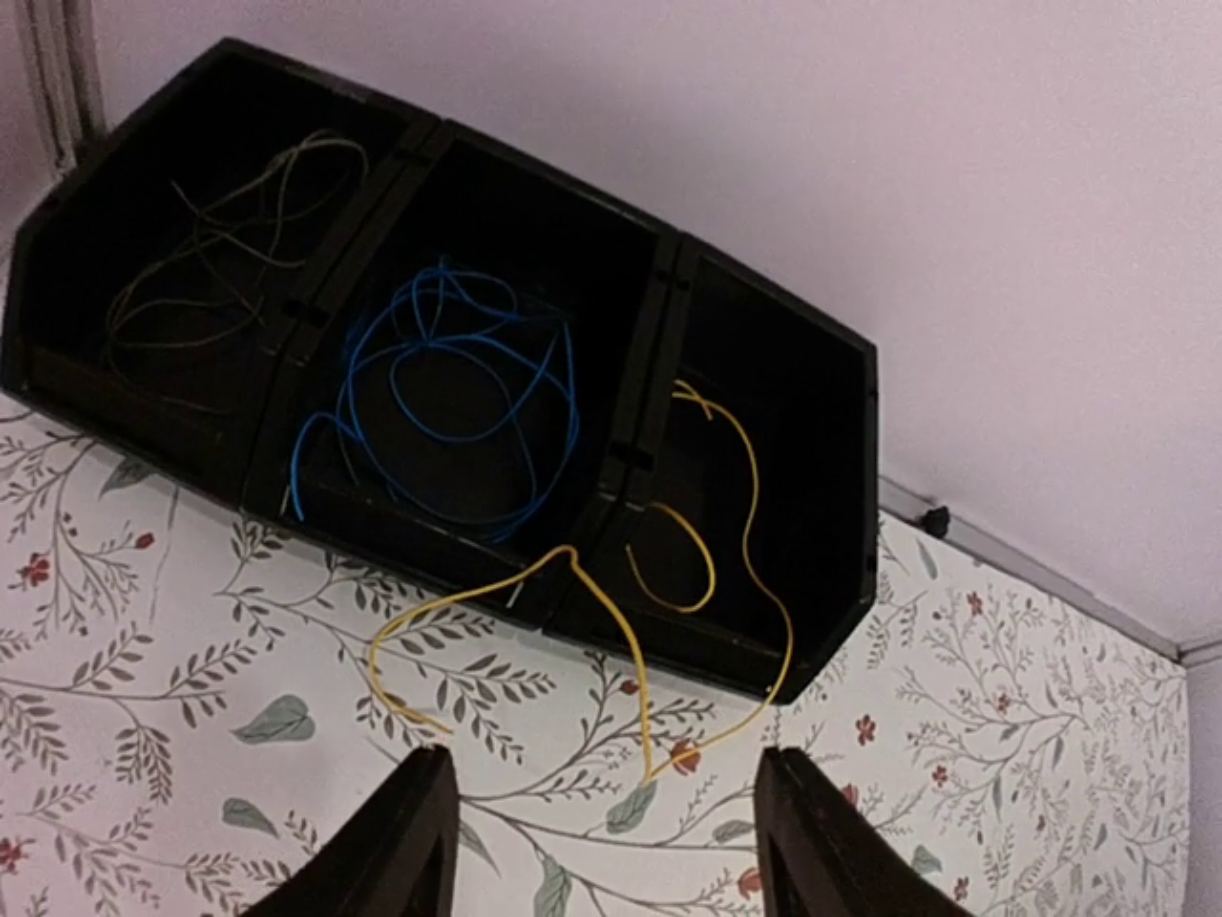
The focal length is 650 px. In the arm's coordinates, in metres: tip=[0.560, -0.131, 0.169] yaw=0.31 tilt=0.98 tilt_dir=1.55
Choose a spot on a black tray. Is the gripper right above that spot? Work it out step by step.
Black tray: at (841, 518)
Going straight down, the gripper lands at: (424, 754)
Offset right in the image ≈ 0.160 m
Offset up in the image ≈ 0.100 m
Image right, in the arm's axes = (cos(yaw), sin(yaw)) = (cos(0.31), sin(0.31)) = (0.952, 0.305)
Image up, in the arm's axes = (-sin(yaw), cos(yaw)) = (-0.305, 0.952)
Move = offset right × image right + offset up × image up = 0.160 × (0.952, 0.305) + 0.100 × (-0.305, 0.952) = (0.122, 0.144) m
Goal = tip + move = (0.560, -0.131) + (0.122, 0.144) = (0.682, 0.013) m
Length of the move = √(0.122² + 0.144²) = 0.189 m
Lined up (within 0.02 m)? 0.189 ≥ 0.02, so no
